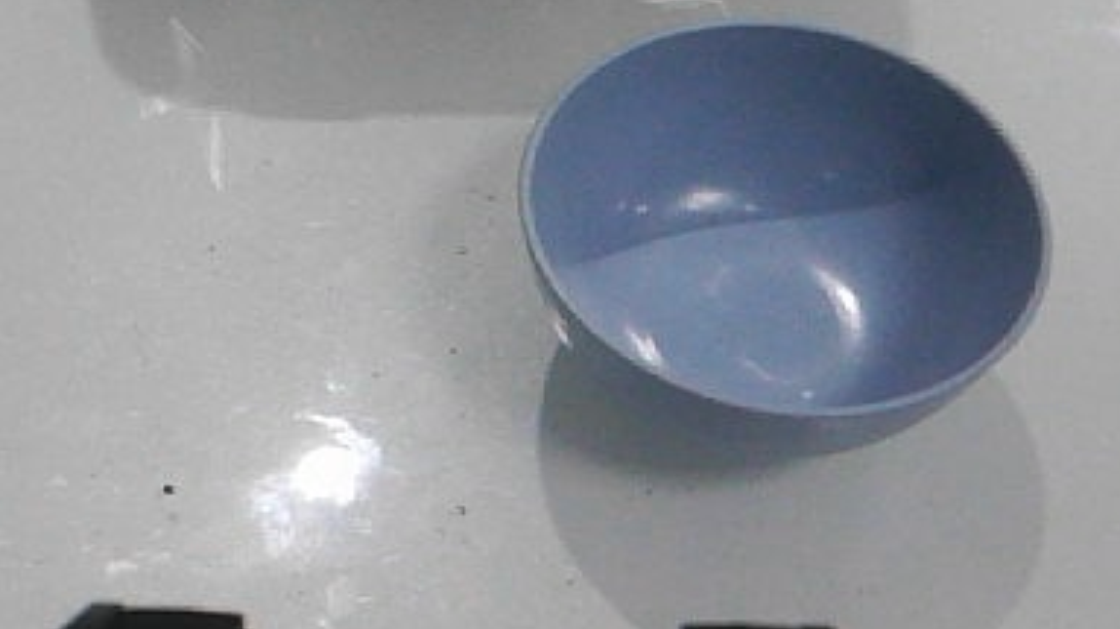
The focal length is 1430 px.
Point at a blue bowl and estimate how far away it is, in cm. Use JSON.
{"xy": [779, 223], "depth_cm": 42.5}
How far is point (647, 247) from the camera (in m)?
0.420
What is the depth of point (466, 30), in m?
0.479
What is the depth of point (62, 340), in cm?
40.4
